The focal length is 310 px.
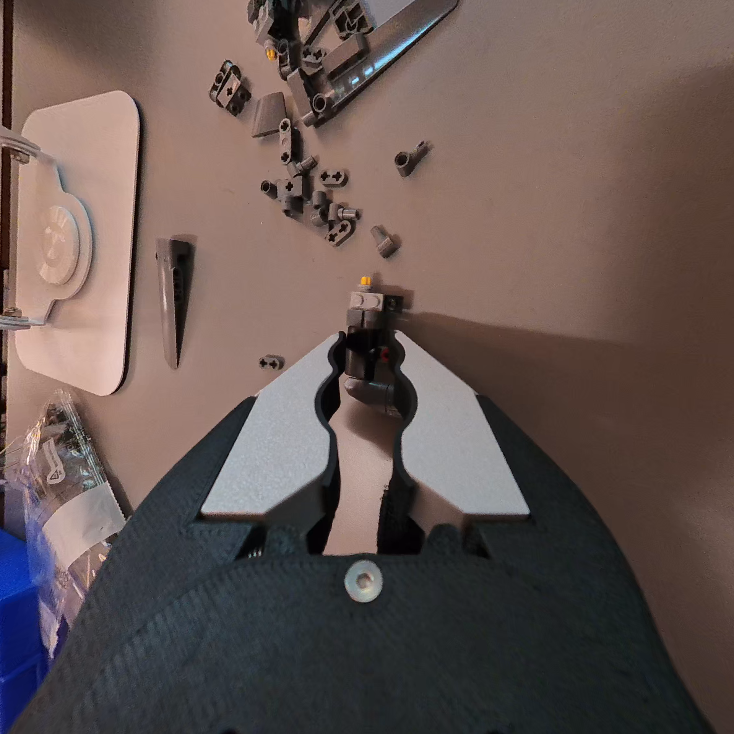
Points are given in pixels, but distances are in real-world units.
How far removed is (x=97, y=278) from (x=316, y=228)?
199 millimetres

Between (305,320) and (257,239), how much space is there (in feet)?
0.196

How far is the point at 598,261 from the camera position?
12.1 centimetres

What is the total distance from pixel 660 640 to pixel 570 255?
122 mm

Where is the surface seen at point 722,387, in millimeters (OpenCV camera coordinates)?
(125, 7, 108)

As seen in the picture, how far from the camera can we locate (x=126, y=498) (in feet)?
0.809

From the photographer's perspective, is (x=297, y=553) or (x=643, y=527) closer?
(x=297, y=553)

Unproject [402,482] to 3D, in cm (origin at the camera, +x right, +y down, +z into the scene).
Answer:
(0.8, 2.6, 7.0)

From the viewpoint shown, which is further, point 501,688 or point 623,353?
point 623,353

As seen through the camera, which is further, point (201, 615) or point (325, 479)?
point (325, 479)

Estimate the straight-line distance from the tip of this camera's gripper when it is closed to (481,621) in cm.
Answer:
12.0

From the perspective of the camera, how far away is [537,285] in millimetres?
129

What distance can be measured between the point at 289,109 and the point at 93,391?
0.837 ft

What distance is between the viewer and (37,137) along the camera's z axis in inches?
10.47

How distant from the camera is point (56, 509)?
23.4 centimetres

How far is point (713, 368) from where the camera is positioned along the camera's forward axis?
0.357 feet

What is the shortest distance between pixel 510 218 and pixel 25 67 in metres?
0.444

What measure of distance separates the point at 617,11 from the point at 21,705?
1.856 ft

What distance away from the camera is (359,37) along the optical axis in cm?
14.5

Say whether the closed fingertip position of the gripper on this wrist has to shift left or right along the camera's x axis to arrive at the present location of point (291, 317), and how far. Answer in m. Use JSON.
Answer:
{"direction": "left", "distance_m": 0.044}

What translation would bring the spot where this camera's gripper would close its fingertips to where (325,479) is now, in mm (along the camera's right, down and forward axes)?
(-10, 41, -81)

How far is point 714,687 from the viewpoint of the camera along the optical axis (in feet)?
0.368

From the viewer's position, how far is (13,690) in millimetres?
243

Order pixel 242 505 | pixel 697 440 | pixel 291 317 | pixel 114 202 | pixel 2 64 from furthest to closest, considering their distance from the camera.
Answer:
pixel 2 64
pixel 114 202
pixel 291 317
pixel 697 440
pixel 242 505

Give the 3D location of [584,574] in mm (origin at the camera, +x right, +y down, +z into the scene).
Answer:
(38, 36, 54)

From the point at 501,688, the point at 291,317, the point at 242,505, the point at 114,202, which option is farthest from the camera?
the point at 114,202

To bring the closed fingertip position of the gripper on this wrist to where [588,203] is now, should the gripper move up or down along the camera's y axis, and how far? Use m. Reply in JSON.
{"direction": "up", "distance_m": 0.049}
